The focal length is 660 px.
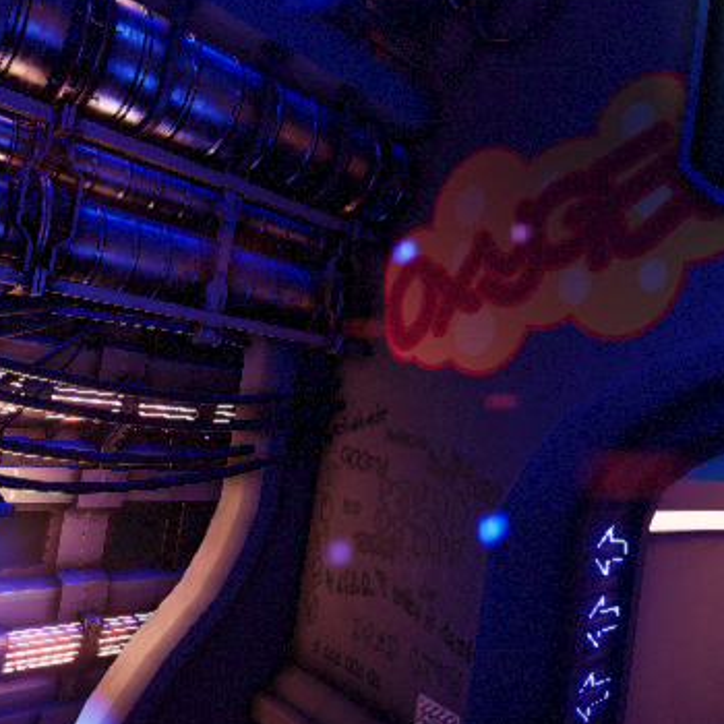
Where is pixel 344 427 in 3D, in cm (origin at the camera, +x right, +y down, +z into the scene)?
(-27, 131, 1334)

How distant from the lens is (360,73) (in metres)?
11.4

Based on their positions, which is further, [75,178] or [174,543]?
[174,543]

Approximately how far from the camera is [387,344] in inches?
501

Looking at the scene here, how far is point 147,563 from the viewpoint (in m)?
15.5

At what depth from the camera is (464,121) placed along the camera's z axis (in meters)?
12.0

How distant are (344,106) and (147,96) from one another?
3.30 m

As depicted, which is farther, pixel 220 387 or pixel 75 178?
pixel 220 387

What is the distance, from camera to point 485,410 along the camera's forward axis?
10.7 meters

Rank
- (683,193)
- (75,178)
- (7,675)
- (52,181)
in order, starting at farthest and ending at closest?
(7,675) → (52,181) → (75,178) → (683,193)

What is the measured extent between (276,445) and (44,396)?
13.8 feet

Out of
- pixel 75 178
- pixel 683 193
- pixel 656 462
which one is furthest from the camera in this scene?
pixel 656 462

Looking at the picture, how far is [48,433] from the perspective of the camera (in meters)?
13.8

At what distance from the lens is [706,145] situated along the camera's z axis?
25.7 feet

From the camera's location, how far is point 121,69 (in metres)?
9.38

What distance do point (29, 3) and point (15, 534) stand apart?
978cm

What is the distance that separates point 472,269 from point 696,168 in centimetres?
427

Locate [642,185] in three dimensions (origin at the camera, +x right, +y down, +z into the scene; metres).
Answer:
(4.06, -2.55, 9.12)

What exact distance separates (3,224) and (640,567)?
12636mm

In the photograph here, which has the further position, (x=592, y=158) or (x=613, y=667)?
(x=613, y=667)

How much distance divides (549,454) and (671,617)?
29.1 ft

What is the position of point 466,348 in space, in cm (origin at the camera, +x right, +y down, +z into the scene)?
(184, -23, 1120)

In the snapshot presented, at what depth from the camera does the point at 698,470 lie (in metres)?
14.5
